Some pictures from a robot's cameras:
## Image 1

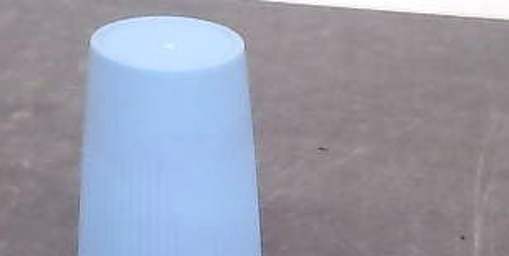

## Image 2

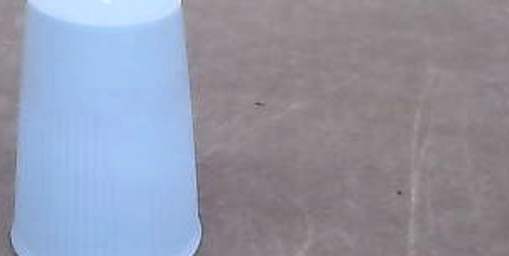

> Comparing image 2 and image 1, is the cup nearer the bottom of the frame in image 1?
yes
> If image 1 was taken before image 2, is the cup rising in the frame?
yes
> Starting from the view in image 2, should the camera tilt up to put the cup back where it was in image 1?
yes
